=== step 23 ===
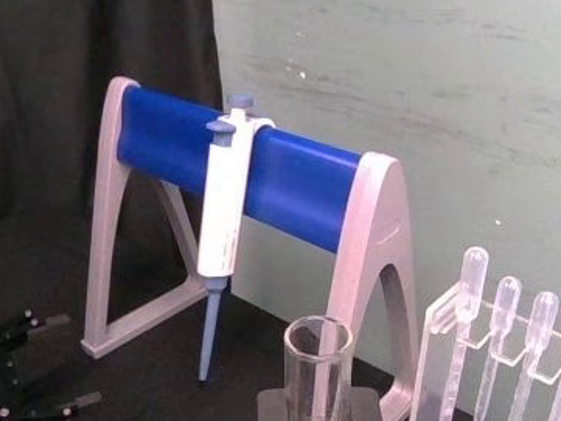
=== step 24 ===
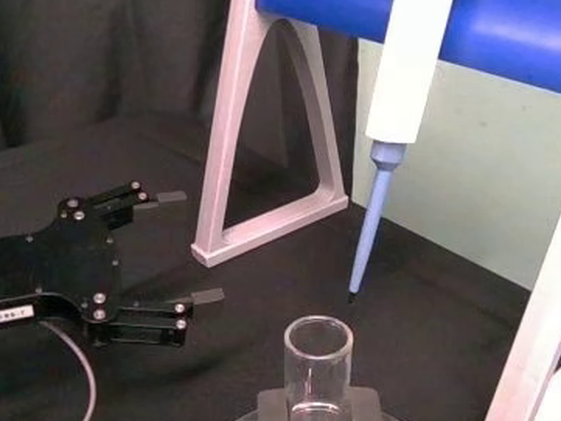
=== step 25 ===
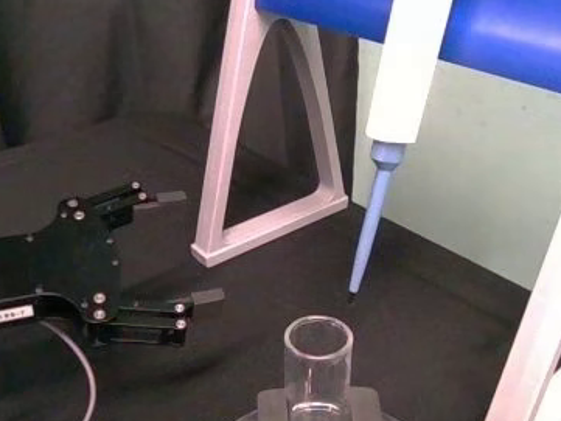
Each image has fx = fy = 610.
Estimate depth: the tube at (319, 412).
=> 14.3 centimetres
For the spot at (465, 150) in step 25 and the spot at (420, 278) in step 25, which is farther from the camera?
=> the spot at (465, 150) in step 25
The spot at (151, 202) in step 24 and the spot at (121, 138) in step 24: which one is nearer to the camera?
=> the spot at (151, 202) in step 24
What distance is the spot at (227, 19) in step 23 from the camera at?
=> 95.4 centimetres
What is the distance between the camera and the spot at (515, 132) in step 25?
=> 78.0 centimetres
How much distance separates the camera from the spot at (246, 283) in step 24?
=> 49.9 centimetres
